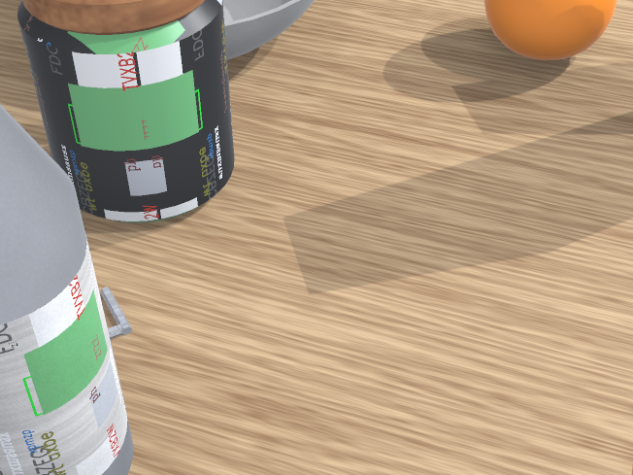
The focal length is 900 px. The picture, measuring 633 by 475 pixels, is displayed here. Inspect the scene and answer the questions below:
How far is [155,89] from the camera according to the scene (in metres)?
0.342

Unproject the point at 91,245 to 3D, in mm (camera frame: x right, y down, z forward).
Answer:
(-95, 3, 379)

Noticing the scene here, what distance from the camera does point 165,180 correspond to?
0.370 meters

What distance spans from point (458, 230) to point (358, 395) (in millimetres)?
101

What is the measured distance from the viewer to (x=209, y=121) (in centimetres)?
36.9

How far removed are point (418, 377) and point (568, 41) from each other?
0.729ft

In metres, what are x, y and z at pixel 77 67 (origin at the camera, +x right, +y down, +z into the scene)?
(-0.089, -0.063, 0.333)

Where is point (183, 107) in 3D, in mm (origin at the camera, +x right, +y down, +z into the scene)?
(-53, -51, 353)

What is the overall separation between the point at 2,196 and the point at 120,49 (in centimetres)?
13.4

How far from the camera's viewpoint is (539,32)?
1.501 ft

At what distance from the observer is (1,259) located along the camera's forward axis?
0.688 feet

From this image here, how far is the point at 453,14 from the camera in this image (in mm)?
531

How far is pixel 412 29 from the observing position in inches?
20.35

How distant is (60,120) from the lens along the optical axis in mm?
356

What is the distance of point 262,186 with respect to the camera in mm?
408
